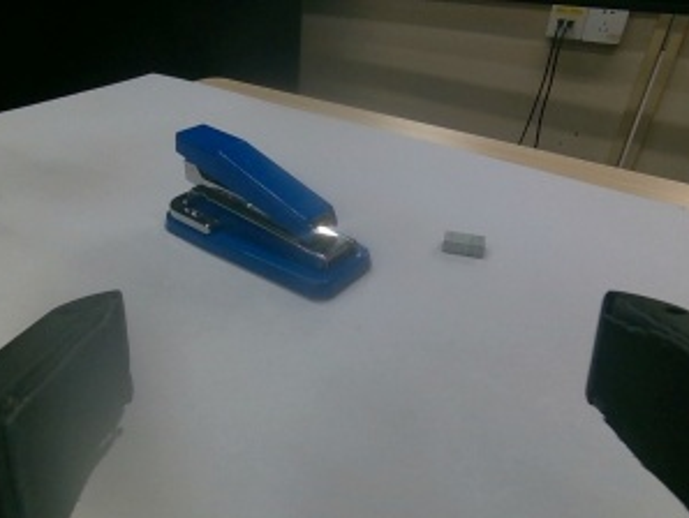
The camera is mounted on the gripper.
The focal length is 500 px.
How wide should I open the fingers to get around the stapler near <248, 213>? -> 5.7 cm
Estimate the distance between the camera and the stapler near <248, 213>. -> 29.1 cm
